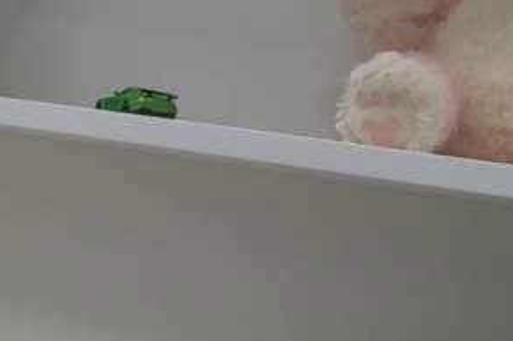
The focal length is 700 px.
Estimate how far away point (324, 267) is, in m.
0.64
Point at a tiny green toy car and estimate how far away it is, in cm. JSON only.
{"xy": [142, 101], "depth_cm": 48.3}
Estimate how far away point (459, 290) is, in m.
0.61
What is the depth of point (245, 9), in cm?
65.3
